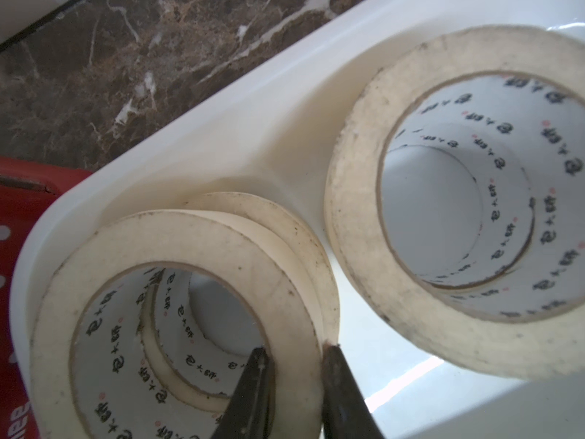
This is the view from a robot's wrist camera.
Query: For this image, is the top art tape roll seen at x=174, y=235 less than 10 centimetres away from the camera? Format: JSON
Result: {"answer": true}
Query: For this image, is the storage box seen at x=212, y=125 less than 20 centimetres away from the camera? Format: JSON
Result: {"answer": true}
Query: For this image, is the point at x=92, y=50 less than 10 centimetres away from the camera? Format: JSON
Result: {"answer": false}
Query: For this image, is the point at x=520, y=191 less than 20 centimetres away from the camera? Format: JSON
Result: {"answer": true}
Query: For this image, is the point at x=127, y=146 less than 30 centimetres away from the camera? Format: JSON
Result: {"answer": true}
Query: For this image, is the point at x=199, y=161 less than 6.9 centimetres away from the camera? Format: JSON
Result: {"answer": false}
